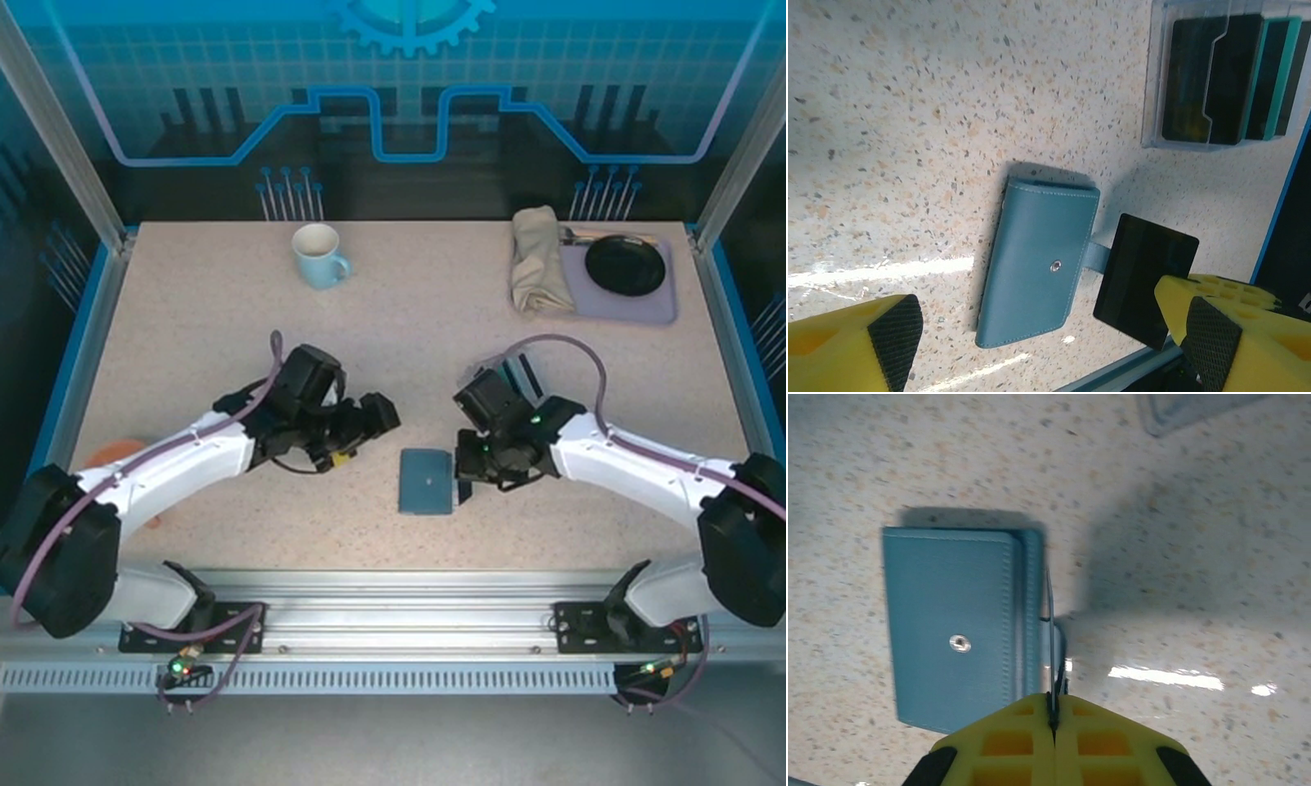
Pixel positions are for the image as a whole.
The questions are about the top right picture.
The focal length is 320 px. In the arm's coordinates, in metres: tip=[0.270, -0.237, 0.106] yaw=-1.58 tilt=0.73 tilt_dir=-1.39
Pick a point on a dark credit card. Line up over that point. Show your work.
Dark credit card: pixel (1144, 277)
Where the gripper would land: (931, 214)
Gap right in the image ≈ 0.120 m
Gap up in the image ≈ -0.065 m
Image right, in the arm's axes = (cos(yaw), sin(yaw)) = (cos(-1.58), sin(-1.58)) = (-0.009, -1.000)
Image up, in the arm's axes = (-sin(yaw), cos(yaw)) = (1.000, -0.009)
Move = gap right × image right + gap up × image up = 0.120 × (-0.009, -1.000) + (-0.065) × (1.000, -0.009) = (-0.066, -0.119) m
New position = tip + move = (0.270, -0.237) + (-0.066, -0.119) = (0.204, -0.356) m
Length of the move = √((-0.066)² + (-0.119)²) = 0.136 m
Lined up before the move (within 0.02 m)? 0.136 ≥ 0.02, so no
